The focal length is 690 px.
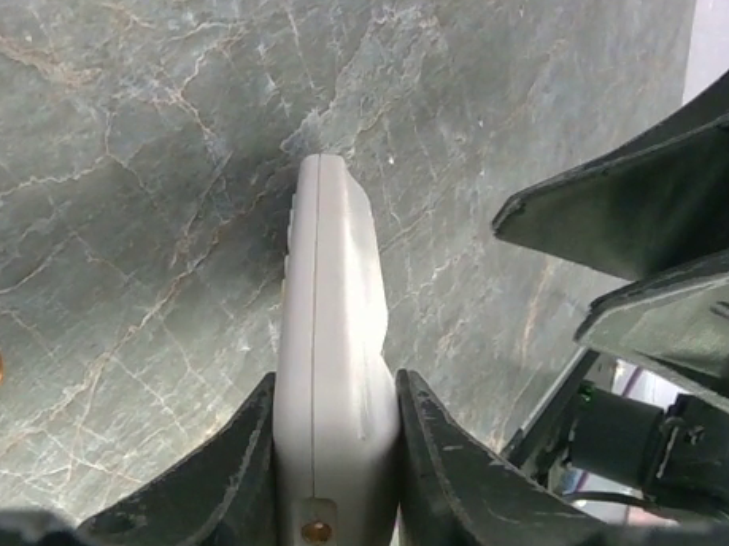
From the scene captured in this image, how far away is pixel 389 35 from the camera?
0.242m

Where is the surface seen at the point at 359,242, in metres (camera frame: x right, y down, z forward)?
(-0.001, -0.007, 0.157)

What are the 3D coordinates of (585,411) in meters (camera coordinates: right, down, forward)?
(0.161, 0.102, 0.503)

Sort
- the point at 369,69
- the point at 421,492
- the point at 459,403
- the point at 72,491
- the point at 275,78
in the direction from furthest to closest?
the point at 459,403, the point at 369,69, the point at 275,78, the point at 72,491, the point at 421,492

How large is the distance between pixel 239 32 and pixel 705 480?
0.399 meters

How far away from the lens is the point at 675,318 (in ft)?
0.576

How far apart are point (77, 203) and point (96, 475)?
0.237 ft

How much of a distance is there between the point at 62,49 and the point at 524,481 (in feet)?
0.421

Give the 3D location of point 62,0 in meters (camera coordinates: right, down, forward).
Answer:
(-0.064, -0.057, 0.145)

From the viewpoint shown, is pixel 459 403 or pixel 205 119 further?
pixel 459 403

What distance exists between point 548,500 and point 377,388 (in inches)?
1.63

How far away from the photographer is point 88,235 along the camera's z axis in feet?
0.530

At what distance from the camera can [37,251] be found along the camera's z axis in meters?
0.152

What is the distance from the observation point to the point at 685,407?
0.476 metres

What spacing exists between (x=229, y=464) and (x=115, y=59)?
0.352 feet

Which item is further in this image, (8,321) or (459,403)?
(459,403)

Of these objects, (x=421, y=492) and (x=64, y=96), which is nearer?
(x=421, y=492)

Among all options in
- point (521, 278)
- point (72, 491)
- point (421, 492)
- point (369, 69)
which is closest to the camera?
point (421, 492)

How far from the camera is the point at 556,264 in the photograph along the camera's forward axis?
0.437 metres

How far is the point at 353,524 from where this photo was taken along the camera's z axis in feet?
0.350

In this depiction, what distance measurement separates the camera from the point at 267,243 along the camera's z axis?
213mm

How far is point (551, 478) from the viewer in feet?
1.603

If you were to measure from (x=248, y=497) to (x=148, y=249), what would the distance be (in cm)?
10.8
